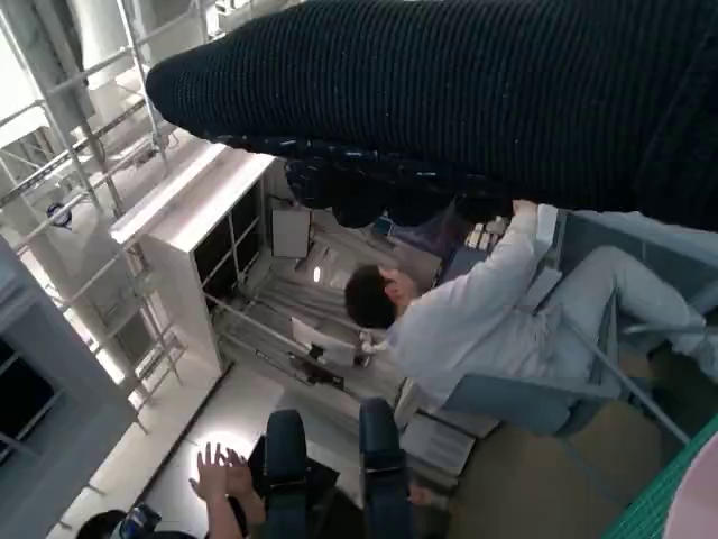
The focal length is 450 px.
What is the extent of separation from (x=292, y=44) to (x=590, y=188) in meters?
0.061

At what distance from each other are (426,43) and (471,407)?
1.159 metres

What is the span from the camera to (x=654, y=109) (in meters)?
0.067

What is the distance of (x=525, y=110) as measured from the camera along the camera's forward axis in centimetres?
7.6

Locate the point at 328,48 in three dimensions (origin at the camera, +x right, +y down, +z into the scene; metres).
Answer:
(-0.006, -0.041, 0.084)

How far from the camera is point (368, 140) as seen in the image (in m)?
0.087

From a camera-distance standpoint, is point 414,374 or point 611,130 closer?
point 611,130

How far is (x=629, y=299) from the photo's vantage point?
1.170 metres

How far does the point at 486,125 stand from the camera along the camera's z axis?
7.9 cm

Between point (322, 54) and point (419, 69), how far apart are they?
0.019 m

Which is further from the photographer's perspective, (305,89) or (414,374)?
(414,374)

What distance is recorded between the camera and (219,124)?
0.310 ft

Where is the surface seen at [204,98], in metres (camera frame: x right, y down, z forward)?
(-0.032, -0.035, 0.093)

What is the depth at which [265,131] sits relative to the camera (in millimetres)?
93

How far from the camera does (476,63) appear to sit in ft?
0.252

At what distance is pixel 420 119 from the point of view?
0.269 feet

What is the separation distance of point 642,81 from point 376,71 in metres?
0.042

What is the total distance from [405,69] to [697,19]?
42 millimetres

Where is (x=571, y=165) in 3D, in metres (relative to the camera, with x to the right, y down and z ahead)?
(0.036, -0.017, 0.076)

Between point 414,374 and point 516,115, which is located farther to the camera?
point 414,374

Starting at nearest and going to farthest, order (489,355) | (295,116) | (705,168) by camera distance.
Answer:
1. (705,168)
2. (295,116)
3. (489,355)

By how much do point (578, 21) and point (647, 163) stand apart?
0.025m

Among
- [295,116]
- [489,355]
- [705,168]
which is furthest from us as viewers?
[489,355]
